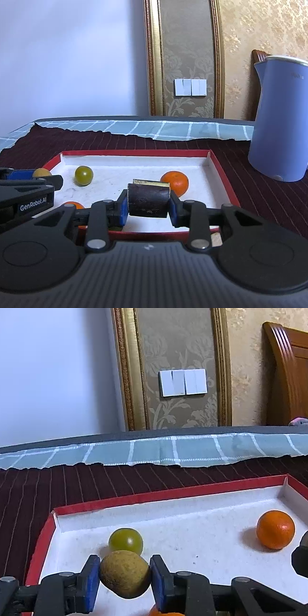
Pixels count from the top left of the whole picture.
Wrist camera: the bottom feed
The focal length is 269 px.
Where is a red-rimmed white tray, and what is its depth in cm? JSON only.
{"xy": [306, 497], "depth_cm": 27.8}
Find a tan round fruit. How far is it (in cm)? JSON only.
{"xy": [125, 578], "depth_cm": 13.2}
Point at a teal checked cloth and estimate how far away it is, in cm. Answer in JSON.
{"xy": [92, 454], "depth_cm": 53.7}
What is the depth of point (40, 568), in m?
0.230
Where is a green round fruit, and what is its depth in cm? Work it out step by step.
Pixel: (126, 541)
Edge pixels: (109, 537), (143, 543)
Size in the image = √((143 - 109)² + (543 - 537)²) = 35 px
Actual size ≈ 3.3 cm
Distance from the camera = focal length · actual size / size in the image = 269 · 3.3 / 35 = 25.4 cm
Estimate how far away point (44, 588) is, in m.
0.091
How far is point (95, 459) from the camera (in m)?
0.514
